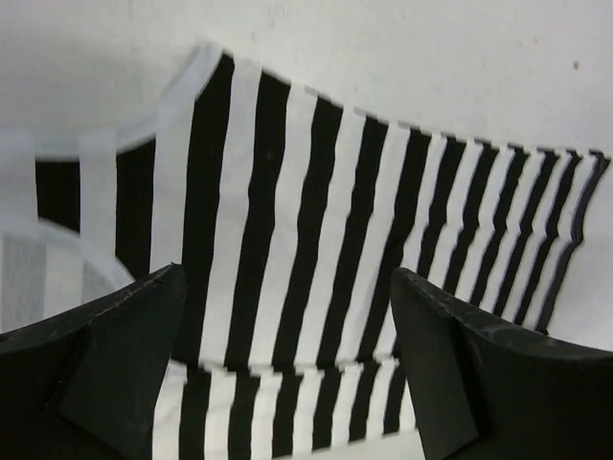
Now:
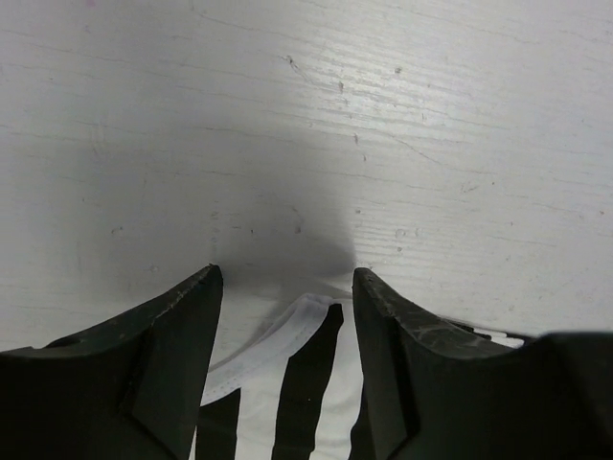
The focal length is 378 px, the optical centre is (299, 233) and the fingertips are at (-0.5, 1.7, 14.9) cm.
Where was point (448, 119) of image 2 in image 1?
out of view
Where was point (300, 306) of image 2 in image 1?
[200, 51]
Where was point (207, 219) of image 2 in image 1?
out of view
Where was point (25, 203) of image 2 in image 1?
out of view
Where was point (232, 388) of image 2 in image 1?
[149, 133]
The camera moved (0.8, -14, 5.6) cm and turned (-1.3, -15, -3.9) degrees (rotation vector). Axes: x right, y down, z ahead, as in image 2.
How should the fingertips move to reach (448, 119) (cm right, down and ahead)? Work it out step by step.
Same point in image 1: out of view, so can't triangulate
Estimated depth ≈ 13.6 cm
Right of the camera = (x − centre x) × depth / focal length = (448 − 299) × 13.6 / 378 = 5.4 cm
Down from the camera = (y − centre y) × depth / focal length = (119 − 233) × 13.6 / 378 = -4.1 cm
Offset = (right, down, depth) − fingertips = (5.4, -4.1, 13.6) − (-0.5, 1.7, 14.9) = (5.9, -5.8, -1.3) cm
Would closing now pinch that exact spot? no
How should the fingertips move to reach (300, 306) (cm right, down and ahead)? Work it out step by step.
Same point in image 1: (200, 51)
Lens distortion: small
With the camera's turn undone = (200, 51) rotated by (1.3, 15, 3.9) degrees = (313, 43)
Disparity in y = 43 − 306 = -263 px
Pixels from centre = 43 − 233 = -190 px
Depth = (focal length × move down − pixels from centre × move ahead) / disparity = (378 × (-14) − (-190) × 5.6) / (-263) = (-5292 − (-1064)) / (-263) = -4228 / (-263) = 16.1 cm
Right of the camera = (x − centre x) × depth / focal length = (300 − 299) × 16.1 / 378 = 0.0 cm
Down from the camera = (y − centre y) × depth / focal length = (306 − 233) × 16.1 / 378 = 3.1 cm
Offset = (right, down, depth) − fingertips = (0.0, 3.1, 16.1) − (-0.5, 1.7, 14.9) = (0.5, 1.4, 1.2) cm
Would closing now pinch that exact spot? no
